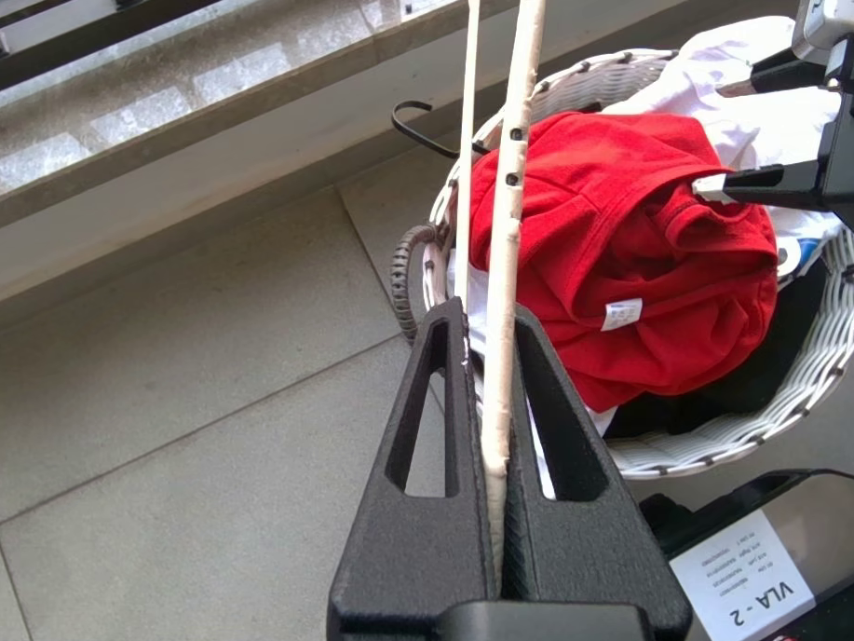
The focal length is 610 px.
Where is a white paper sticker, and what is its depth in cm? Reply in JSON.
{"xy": [744, 593], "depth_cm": 54.5}
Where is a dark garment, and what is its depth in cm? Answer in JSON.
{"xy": [766, 363], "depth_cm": 53.5}
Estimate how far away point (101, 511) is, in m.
0.80
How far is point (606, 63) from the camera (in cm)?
56.5
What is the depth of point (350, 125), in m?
0.76
